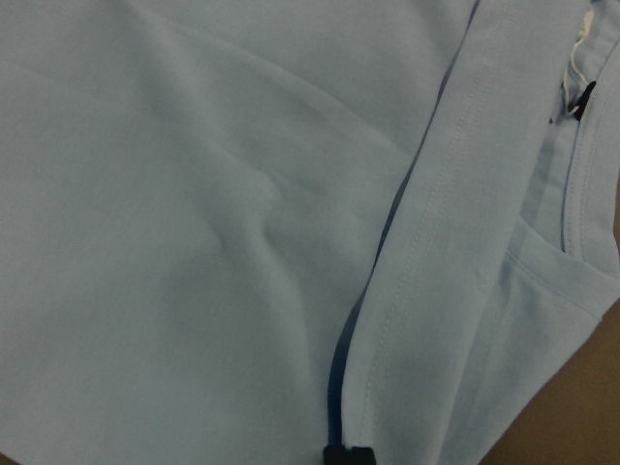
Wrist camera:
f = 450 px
How far into the scene is the spot at 258,449, counting from the camera in cm? Number only.

16.8

what is distance of the spot at 520,35 to the camera
Use cm. Number only.

22.7

How far does the spot at 462,234 lie from the point of view of this shot in cm? Number only.

19.3

